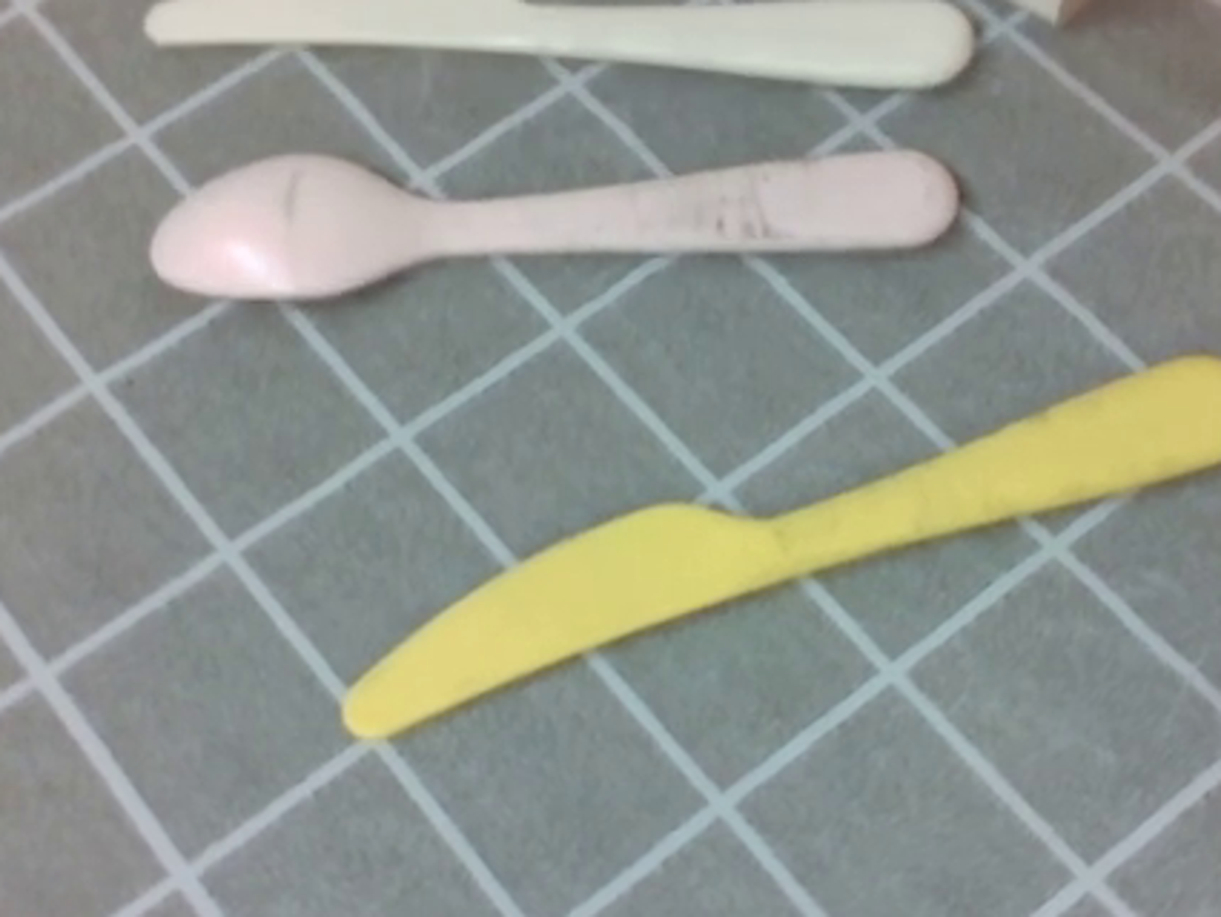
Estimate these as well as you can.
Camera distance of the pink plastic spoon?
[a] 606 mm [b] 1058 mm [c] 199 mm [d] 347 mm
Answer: [d] 347 mm
